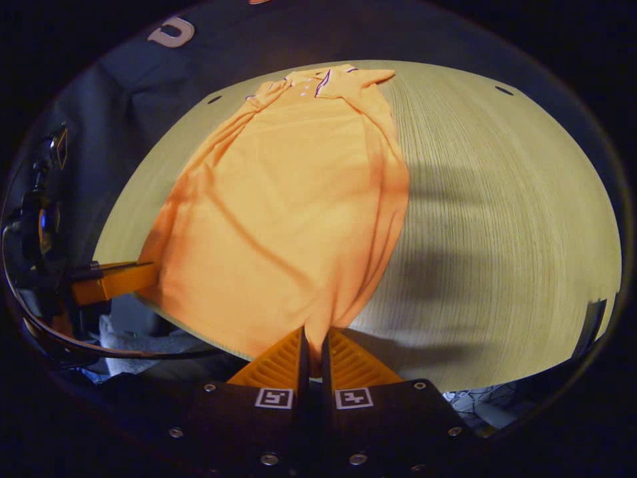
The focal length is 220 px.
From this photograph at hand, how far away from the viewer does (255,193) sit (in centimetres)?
19.2

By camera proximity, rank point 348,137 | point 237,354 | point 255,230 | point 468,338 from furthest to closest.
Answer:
point 348,137 → point 255,230 → point 237,354 → point 468,338

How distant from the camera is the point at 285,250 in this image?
0.157 m

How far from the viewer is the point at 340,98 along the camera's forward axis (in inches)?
9.61

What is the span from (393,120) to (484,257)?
0.195 metres

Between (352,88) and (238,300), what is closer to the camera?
(238,300)

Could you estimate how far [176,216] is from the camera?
0.689ft

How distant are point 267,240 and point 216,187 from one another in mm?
108

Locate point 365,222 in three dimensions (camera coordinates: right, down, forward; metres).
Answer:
(0.034, -0.013, 0.148)

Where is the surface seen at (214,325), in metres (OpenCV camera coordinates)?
(-0.085, 0.081, 0.147)

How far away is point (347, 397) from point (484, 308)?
0.372 ft

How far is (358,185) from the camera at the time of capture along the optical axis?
0.165 metres

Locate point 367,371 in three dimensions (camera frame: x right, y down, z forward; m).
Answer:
(0.025, 0.073, 0.083)

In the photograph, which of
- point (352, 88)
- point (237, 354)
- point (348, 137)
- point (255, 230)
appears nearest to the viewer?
point (237, 354)

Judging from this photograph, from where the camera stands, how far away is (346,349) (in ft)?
0.340

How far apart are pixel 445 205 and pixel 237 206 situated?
182mm

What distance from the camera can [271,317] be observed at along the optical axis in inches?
5.50

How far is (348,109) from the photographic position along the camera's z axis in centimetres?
22.5

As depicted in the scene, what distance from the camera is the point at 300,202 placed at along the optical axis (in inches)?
6.86

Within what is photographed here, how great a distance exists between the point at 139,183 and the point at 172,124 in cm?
58.9

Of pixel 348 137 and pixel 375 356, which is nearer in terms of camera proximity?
pixel 375 356

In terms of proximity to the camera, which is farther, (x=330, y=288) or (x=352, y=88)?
(x=352, y=88)

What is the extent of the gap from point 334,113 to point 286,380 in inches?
11.65
